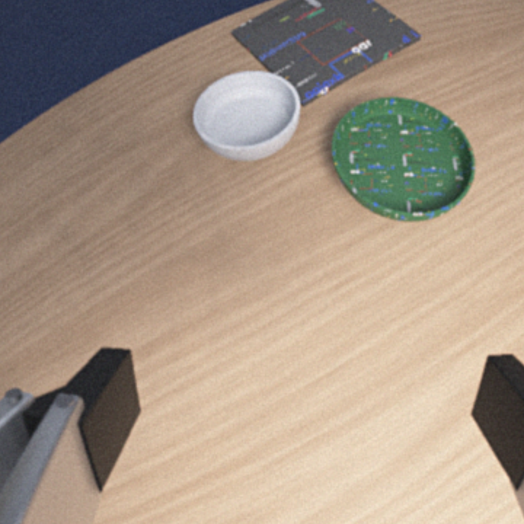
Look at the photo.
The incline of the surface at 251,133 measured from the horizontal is 0°.
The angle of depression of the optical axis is 68°.
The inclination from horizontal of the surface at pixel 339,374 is 0°.
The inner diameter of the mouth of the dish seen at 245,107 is 3.8 inches.
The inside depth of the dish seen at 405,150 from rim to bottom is 0.8 inches.
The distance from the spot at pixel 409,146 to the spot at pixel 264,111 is 6.0 inches.
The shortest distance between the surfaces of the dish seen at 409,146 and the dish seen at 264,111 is 1.4 inches.
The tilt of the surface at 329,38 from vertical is 81°.
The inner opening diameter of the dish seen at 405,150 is 5.2 inches.
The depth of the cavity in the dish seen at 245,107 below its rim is 1.1 inches.
